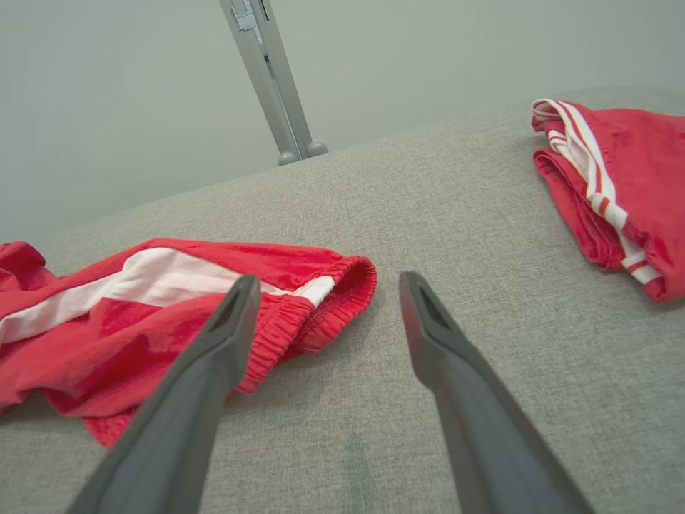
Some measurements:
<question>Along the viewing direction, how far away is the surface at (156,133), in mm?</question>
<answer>Roughly 641 millimetres.</answer>
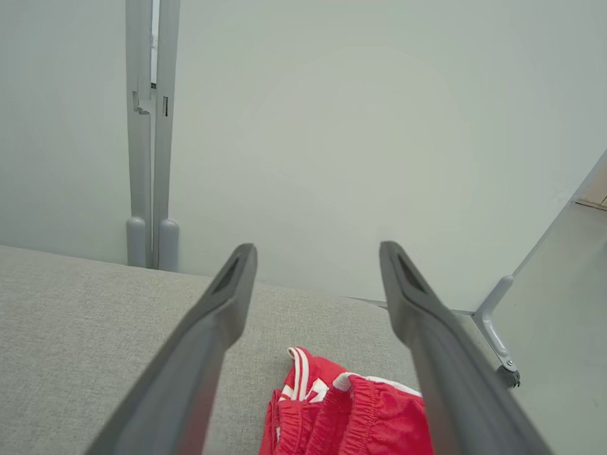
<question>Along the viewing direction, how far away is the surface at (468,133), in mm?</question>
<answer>Roughly 632 millimetres.</answer>
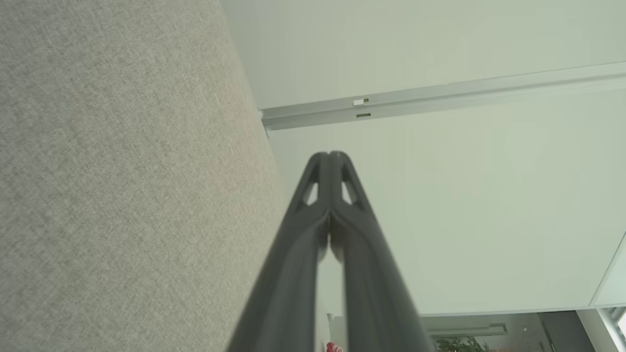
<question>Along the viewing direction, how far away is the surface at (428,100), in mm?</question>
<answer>Roughly 704 millimetres.</answer>
